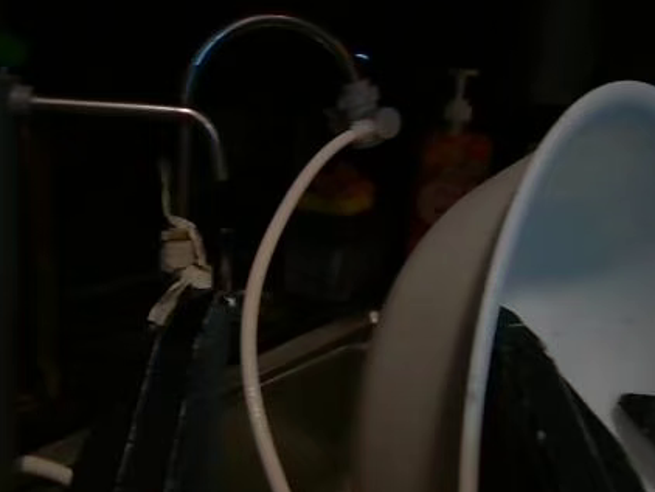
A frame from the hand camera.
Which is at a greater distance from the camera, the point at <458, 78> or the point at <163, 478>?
point at <458, 78>
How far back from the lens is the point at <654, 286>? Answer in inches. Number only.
7.0
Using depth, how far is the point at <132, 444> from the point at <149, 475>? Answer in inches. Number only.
0.2
